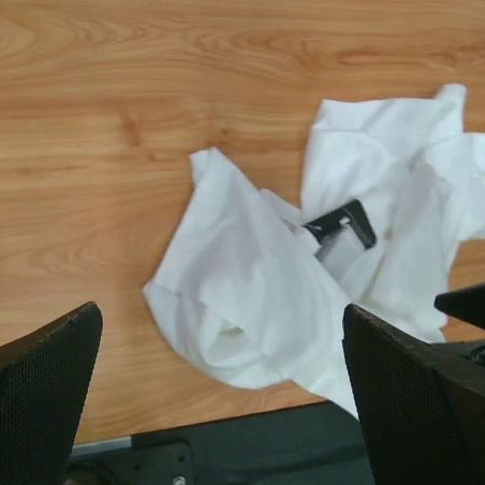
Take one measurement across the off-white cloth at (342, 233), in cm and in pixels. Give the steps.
Actual size ≈ 26.4 cm
Edge pixels: (193, 181), (448, 271)
Size in the image = sqrt((448 - 193)^2 + (271 - 181)^2) = 270 px
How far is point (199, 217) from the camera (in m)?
0.402
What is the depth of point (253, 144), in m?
0.423
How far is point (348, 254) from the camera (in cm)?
39.3
